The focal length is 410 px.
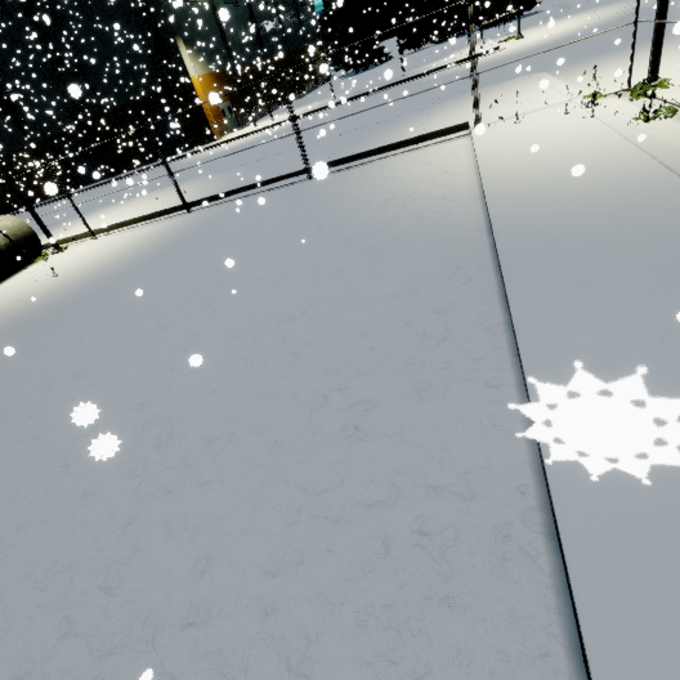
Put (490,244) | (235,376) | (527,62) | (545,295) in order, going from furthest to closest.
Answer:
(527,62), (490,244), (235,376), (545,295)

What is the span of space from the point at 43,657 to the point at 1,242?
17714 millimetres

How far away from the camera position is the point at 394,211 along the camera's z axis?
9016 mm

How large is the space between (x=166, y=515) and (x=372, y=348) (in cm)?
293

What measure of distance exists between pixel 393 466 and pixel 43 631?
3.20 meters

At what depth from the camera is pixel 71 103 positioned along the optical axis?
3661 cm

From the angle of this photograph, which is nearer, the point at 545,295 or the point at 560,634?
the point at 560,634

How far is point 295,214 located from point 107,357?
614cm

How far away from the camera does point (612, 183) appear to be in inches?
266

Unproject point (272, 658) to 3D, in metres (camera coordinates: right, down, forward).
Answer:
(-0.45, 2.10, 2.56)

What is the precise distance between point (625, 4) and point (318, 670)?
39.4 metres

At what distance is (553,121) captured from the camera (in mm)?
10542

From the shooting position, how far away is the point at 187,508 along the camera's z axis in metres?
3.78

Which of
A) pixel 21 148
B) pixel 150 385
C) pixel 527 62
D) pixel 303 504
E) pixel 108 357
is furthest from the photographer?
pixel 21 148

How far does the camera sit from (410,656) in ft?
7.91

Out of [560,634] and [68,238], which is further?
[68,238]

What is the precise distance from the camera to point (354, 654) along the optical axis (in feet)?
8.12

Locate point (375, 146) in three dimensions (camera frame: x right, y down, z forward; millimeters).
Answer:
(1144, -6531, 14506)

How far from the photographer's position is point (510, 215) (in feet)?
22.4

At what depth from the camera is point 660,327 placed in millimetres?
3939

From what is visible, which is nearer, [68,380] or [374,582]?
[374,582]

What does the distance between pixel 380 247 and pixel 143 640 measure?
6.54 m

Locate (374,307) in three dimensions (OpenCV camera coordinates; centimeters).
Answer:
(47, -45, 595)
